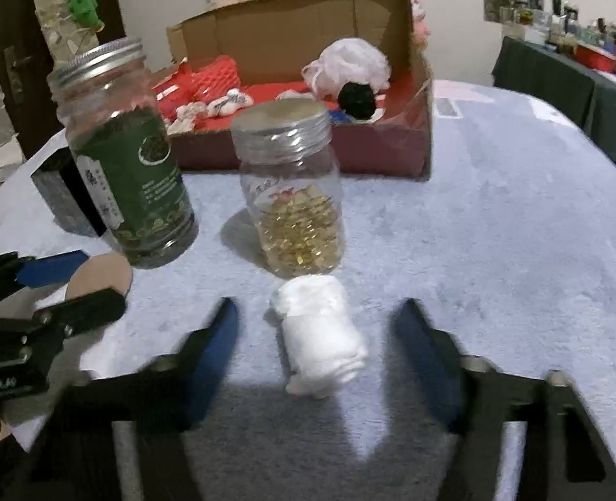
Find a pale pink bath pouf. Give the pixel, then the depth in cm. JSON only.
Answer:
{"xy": [349, 66], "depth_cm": 27.6}

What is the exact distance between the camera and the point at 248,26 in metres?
0.341

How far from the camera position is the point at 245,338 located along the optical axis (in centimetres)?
12.7

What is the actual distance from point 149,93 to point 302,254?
4.47 inches

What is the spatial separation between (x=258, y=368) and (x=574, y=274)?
0.168 metres

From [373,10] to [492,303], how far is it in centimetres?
37.1

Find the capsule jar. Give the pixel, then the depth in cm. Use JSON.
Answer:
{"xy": [293, 193], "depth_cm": 11.5}

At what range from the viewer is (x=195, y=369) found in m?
0.077

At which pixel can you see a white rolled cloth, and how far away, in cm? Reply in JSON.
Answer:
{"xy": [319, 337], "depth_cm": 9.9}

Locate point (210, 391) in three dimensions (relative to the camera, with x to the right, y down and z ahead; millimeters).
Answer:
(-31, 45, 85)

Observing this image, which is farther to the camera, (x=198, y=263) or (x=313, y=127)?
(x=198, y=263)

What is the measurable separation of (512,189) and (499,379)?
0.523 ft

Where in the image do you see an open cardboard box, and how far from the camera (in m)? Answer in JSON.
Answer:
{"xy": [378, 149], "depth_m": 0.176}

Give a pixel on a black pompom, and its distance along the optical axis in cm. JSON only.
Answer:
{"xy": [358, 101], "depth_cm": 25.0}

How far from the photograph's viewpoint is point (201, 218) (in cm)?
19.0

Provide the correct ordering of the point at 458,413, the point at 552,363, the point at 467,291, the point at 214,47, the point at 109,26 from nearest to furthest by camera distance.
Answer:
the point at 458,413
the point at 552,363
the point at 467,291
the point at 214,47
the point at 109,26

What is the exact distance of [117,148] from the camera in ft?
0.382

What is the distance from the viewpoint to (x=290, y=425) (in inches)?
3.83

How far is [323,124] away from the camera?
105 mm

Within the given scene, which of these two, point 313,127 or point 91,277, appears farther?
point 91,277

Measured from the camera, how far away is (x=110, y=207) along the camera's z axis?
0.436 feet

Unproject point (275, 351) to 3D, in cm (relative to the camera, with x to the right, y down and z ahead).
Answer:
(-1.4, 4.2, 12.1)
